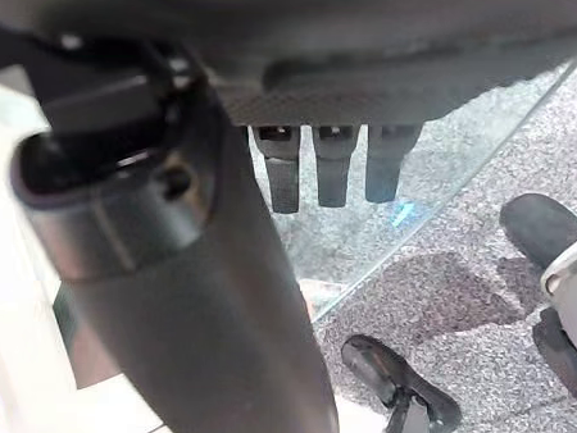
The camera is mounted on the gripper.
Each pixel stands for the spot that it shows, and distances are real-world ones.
[request] Straight-line distance, the point at (351, 347) to the point at (445, 77)?
[reply] 62.0 cm
[request] Distance between the point at (173, 165) and the point at (468, 254) please
[reply] 60.5 cm
[request] Please determine whether the point at (445, 77) is closer to the camera than the point at (351, 347).
[reply] yes
[request] Which is closer to the camera if you compare the point at (62, 359) and the point at (291, 114)?
[reply] the point at (291, 114)
[request] Relative to the point at (194, 226), how far back does the point at (468, 254) sit?
[reply] 52.2 cm
[request] does the point at (173, 165) sit further than 10 cm away from the lens
[reply] no
[request] How far is the point at (194, 226) to the point at (291, 114)?
[reply] 3.1 cm
